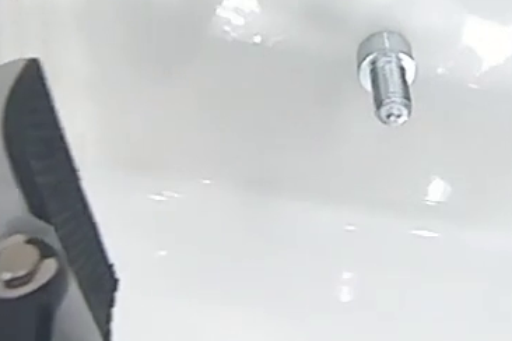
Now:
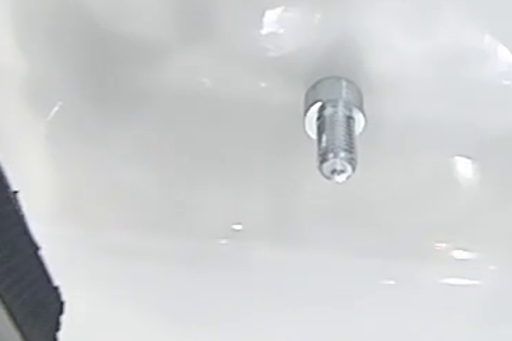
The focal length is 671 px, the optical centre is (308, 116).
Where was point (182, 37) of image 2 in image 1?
out of view
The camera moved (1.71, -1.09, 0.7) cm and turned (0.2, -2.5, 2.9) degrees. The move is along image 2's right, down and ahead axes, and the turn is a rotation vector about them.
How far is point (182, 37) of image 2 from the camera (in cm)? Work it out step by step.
Same point in image 1: out of view, so can't triangulate
Depth by eye ≈ 13.1 cm
